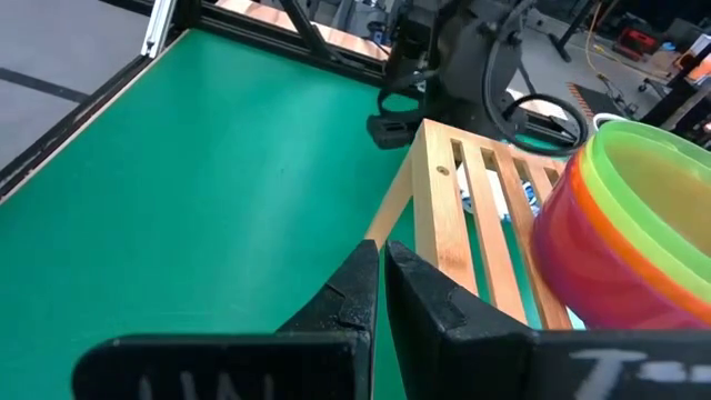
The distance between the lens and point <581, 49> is 416.1cm.
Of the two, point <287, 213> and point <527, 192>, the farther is point <287, 213>.
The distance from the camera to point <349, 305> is 6.7cm.
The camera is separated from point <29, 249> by 29.1cm.
